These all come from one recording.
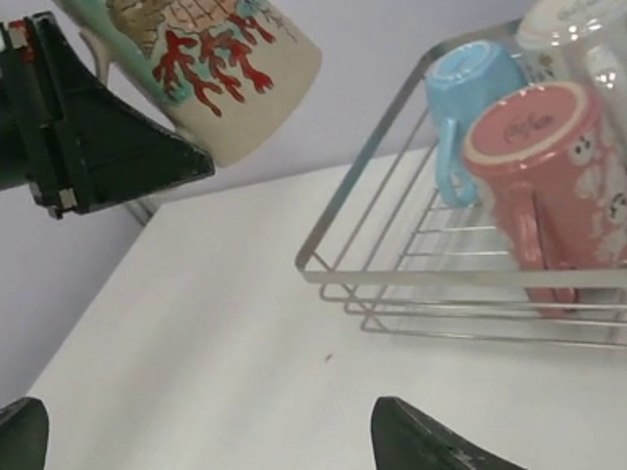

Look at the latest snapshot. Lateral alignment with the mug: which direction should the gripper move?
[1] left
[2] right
[1]
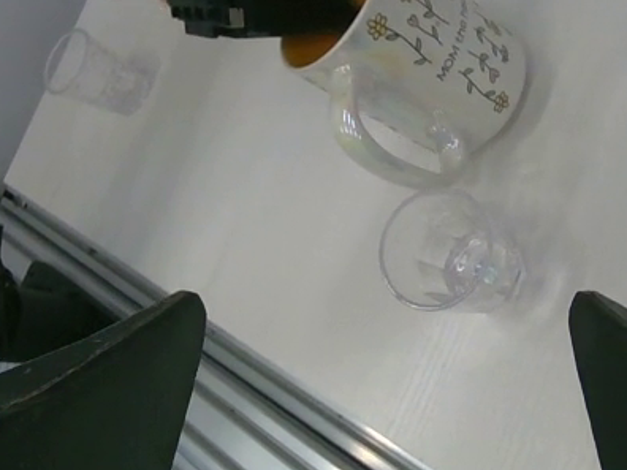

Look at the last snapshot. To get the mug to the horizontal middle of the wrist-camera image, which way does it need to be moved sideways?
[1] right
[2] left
[2]
